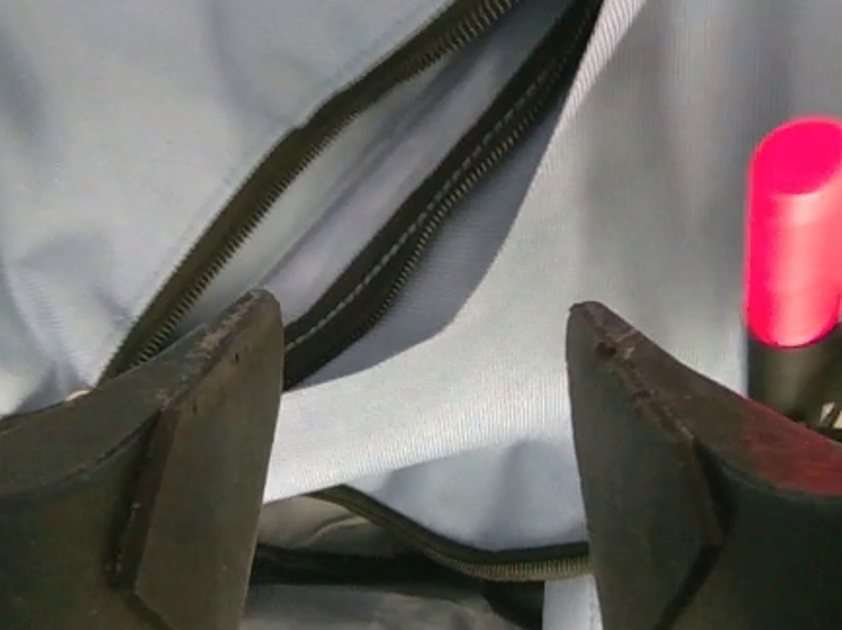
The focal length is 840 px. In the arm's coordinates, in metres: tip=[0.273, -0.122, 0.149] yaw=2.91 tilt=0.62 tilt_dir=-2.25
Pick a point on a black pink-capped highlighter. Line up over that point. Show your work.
Black pink-capped highlighter: at (804, 162)
Going straight down, the gripper lands at: (353, 212)
Error right in the image ≈ 0.060 m
Error up in the image ≈ 0.028 m
Image right, in the arm's axes = (cos(yaw), sin(yaw)) = (cos(2.91), sin(2.91)) = (-0.973, 0.230)
Image up, in the arm's axes = (-sin(yaw), cos(yaw)) = (-0.230, -0.973)
Move = error right × image right + error up × image up = 0.060 × (-0.973, 0.230) + 0.028 × (-0.230, -0.973) = (-0.065, -0.013) m
New position = tip + move = (0.273, -0.122) + (-0.065, -0.013) = (0.208, -0.135) m
Distance to move = √((-0.065)² + (-0.013)²) = 0.066 m
Lined up before moving (within 0.02 m)? 0.066 ≥ 0.02, so no
